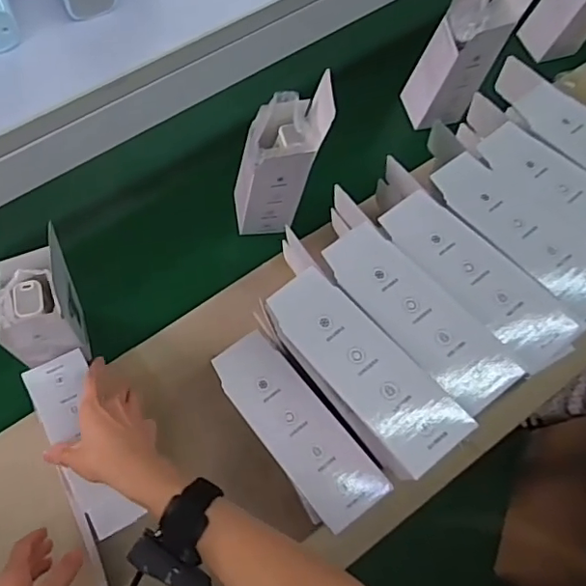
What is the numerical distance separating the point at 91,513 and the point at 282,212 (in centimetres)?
43.2

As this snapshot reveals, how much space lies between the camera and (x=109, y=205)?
2.779ft

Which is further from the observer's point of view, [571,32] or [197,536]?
[571,32]

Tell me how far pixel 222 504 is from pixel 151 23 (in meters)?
0.366

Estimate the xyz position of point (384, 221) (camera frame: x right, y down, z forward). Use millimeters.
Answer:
(86, -74, 585)

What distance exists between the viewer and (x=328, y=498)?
1.750 feet

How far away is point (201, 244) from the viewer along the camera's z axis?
85.6 cm

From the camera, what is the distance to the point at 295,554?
1.460 ft

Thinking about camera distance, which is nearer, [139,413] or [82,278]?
[139,413]

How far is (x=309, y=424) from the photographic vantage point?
0.556m

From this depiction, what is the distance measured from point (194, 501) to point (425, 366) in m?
0.229

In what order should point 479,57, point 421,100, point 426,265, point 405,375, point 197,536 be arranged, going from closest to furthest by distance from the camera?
point 197,536
point 405,375
point 426,265
point 479,57
point 421,100

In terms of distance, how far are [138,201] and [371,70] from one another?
404 mm

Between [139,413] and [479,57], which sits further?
[479,57]

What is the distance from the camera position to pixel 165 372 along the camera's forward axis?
665 mm

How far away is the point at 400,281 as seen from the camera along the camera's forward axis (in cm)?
55.6

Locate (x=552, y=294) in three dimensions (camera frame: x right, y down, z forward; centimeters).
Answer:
(22.9, -0.1, 57.1)

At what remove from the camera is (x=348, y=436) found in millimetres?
555

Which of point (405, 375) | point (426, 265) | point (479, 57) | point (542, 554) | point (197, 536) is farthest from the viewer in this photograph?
point (542, 554)

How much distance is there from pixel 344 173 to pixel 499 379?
505 mm

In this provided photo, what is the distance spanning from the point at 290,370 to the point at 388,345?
105 millimetres

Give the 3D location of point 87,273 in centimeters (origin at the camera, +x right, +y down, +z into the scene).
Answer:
(-34.0, -3.2, 86.1)

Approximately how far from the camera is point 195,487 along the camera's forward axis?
0.464 meters
